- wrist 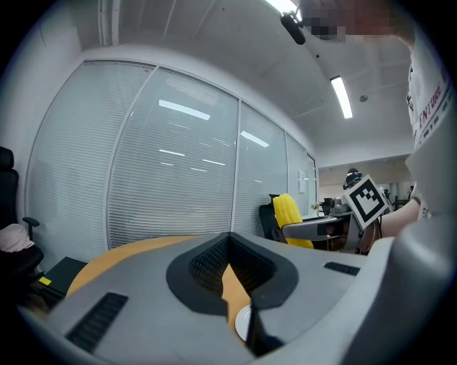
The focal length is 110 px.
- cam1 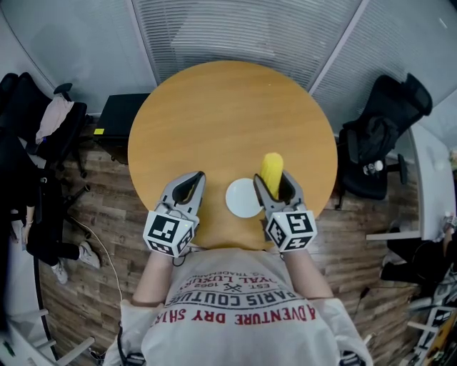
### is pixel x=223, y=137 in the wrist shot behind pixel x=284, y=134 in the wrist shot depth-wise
Nope

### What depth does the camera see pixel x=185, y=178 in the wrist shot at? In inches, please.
33.0 inches

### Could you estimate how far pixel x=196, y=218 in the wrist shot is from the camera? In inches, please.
33.8 inches

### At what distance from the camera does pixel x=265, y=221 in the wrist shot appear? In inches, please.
43.8 inches

